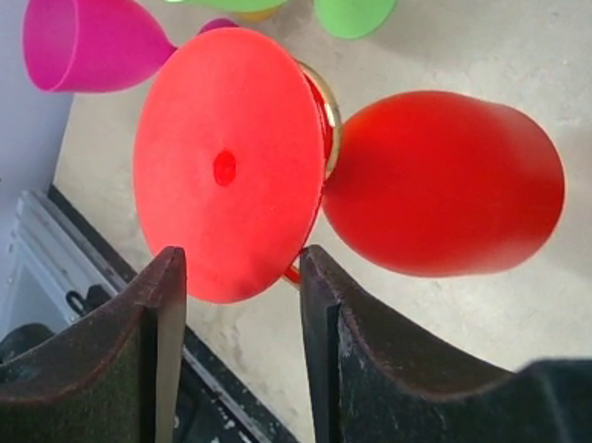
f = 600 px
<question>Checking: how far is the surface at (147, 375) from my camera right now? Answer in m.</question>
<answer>0.09 m</answer>
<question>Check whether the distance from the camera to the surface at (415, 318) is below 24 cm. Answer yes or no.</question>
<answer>no</answer>
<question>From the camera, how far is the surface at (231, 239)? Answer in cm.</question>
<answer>16 cm</answer>
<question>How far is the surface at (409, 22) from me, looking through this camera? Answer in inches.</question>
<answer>16 in</answer>
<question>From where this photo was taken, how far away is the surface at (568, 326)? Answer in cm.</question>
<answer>37 cm</answer>
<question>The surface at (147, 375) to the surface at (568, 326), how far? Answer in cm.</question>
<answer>33 cm</answer>
